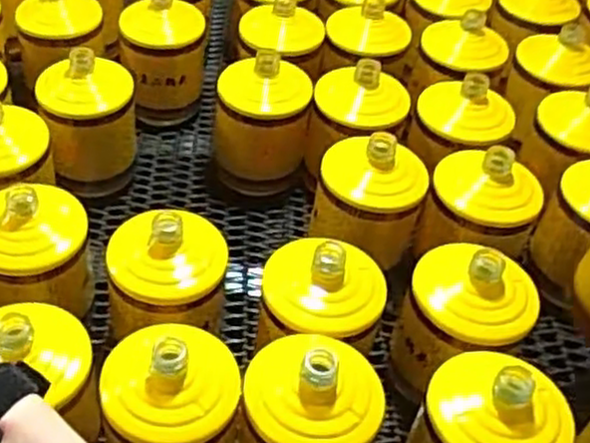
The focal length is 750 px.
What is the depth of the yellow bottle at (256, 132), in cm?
80.8
